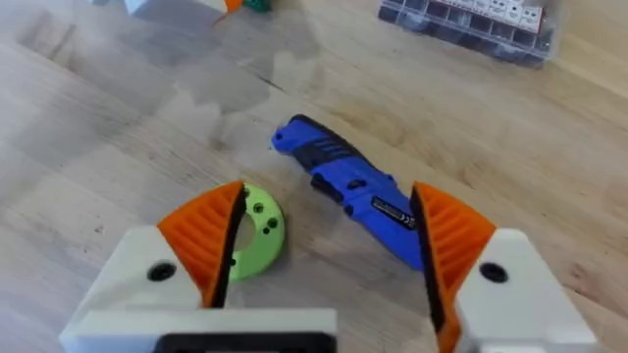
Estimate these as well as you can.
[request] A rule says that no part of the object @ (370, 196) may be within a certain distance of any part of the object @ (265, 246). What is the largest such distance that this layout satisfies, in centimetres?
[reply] 3.6
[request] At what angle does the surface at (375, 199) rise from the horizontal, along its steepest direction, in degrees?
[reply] 6
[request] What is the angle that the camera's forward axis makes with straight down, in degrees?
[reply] 11
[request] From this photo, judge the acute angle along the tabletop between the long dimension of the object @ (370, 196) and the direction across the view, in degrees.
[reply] 42
